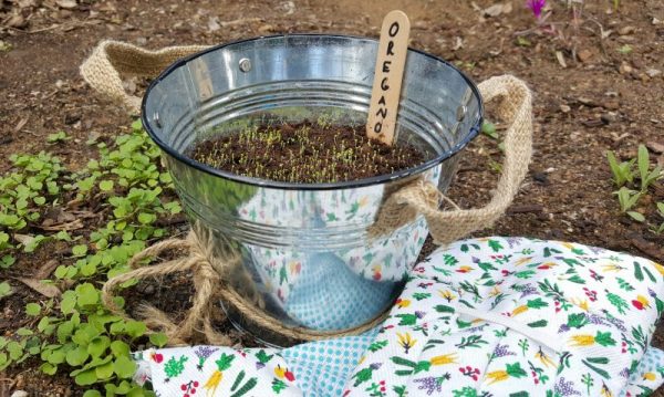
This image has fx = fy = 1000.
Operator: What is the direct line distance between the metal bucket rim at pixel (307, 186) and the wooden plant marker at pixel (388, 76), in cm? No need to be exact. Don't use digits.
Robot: Thirteen centimetres
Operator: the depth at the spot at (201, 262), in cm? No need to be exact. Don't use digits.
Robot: Sixty-seven centimetres
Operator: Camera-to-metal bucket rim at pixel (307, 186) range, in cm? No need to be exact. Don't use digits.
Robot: Fifty-seven centimetres
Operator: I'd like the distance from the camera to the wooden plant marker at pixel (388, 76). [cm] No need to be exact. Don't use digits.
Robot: Sixty-six centimetres
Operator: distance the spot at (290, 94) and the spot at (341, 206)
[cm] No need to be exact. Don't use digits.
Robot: Seventeen centimetres
